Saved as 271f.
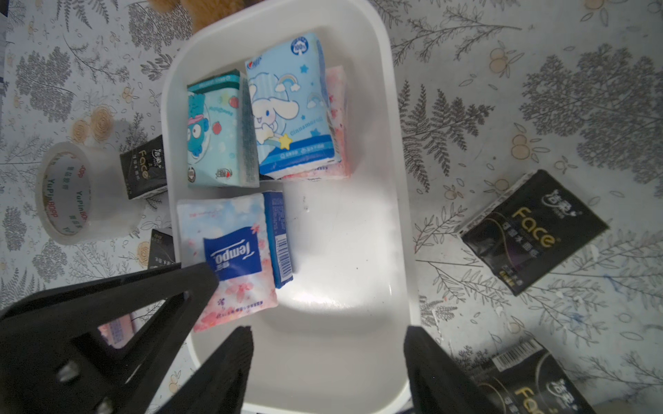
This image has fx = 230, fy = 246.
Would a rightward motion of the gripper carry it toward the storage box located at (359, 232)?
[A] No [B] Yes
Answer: B
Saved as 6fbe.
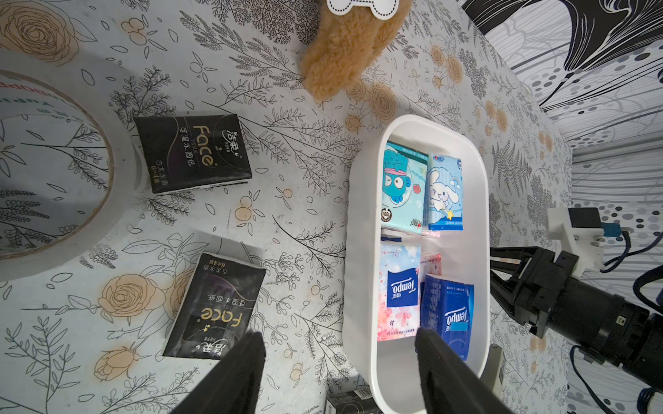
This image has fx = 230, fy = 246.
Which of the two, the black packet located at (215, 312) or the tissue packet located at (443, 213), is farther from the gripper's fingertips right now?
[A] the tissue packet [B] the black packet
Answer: A
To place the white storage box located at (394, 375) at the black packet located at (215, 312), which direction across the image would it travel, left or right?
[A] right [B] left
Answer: B
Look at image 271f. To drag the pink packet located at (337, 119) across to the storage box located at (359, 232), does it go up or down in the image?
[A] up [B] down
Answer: B
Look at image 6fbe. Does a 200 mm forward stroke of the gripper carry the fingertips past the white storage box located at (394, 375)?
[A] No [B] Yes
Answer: B
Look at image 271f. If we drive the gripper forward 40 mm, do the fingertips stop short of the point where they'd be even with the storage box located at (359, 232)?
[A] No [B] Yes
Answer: B
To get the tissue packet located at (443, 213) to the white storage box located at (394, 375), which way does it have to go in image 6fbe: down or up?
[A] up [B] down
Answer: B
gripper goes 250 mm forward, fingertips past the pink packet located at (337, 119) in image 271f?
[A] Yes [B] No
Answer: A
